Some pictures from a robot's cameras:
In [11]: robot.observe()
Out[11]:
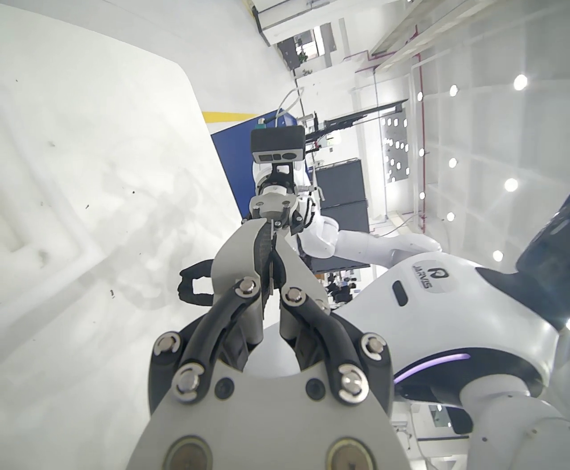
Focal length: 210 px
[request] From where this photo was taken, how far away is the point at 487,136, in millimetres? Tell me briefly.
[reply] The point at 487,136 sits 3727 mm from the camera.
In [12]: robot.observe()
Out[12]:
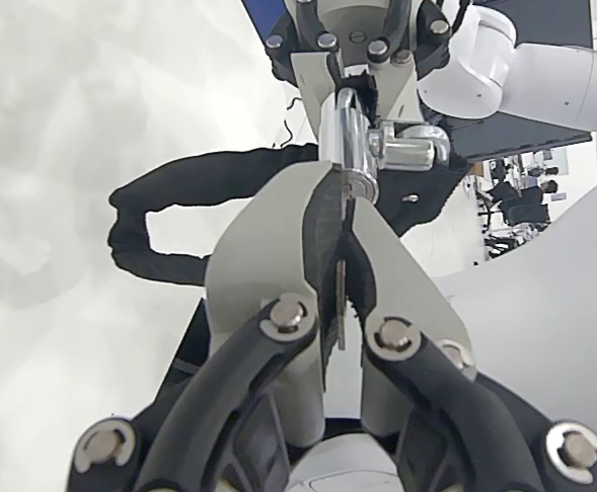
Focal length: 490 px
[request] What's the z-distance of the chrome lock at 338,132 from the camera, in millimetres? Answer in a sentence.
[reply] Along the camera's viewing axis, the chrome lock at 338,132 is 166 mm out.
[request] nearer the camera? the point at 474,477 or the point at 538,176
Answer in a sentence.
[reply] From the camera's viewpoint, the closer of the point at 474,477 and the point at 538,176 is the point at 474,477.
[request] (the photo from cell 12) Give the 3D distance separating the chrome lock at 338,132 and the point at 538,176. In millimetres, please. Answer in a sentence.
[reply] The distance of the chrome lock at 338,132 from the point at 538,176 is about 5181 mm.
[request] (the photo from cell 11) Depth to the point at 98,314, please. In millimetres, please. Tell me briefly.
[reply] The depth of the point at 98,314 is 268 mm.
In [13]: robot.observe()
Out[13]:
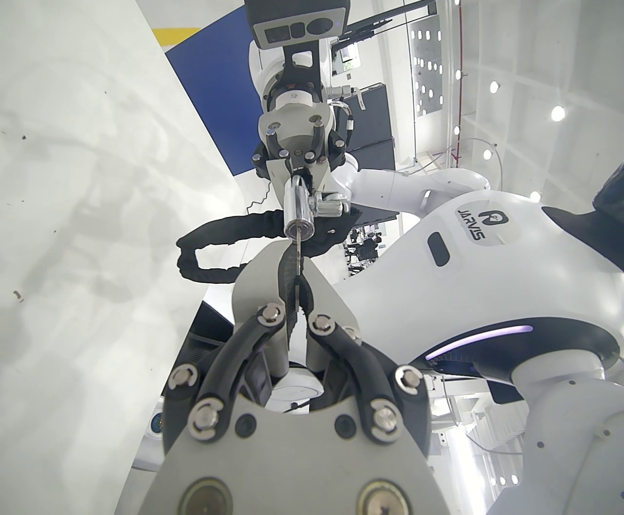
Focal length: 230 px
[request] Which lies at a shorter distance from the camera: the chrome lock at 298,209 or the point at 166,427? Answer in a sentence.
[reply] In the comparison between the chrome lock at 298,209 and the point at 166,427, the closer to the camera is the point at 166,427.
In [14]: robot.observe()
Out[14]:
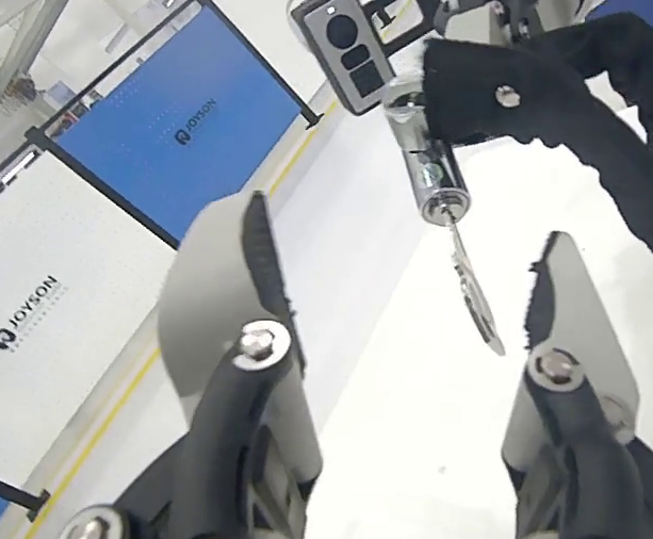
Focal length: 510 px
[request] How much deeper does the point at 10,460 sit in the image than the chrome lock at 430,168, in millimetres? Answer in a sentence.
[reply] Depth-wise, the point at 10,460 exceeds the chrome lock at 430,168 by 2124 mm.
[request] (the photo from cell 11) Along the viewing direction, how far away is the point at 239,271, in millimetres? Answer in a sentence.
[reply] The camera is separated from the point at 239,271 by 105 mm.
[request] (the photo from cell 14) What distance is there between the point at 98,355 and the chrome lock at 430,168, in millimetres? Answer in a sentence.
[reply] Going straight from the point at 98,355 to the chrome lock at 430,168 covers 2625 mm.
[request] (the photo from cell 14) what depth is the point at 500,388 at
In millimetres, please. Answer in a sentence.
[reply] The image puts the point at 500,388 at a depth of 448 mm.
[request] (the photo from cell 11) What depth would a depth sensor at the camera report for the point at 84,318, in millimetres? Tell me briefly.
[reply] The depth of the point at 84,318 is 250 mm.
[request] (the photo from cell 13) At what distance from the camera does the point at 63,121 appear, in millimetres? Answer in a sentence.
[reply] From where the picture was taken, the point at 63,121 is about 261 mm away.
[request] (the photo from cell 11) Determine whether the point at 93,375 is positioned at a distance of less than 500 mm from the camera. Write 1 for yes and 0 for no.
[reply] 1
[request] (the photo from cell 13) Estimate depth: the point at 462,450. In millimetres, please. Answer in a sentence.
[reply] Seen from the camera, the point at 462,450 lies at a depth of 4107 mm.
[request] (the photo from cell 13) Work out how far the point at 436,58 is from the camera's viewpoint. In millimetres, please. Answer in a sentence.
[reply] The camera is separated from the point at 436,58 by 4710 mm.
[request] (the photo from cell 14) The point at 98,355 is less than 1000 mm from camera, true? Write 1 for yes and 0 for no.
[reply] 0
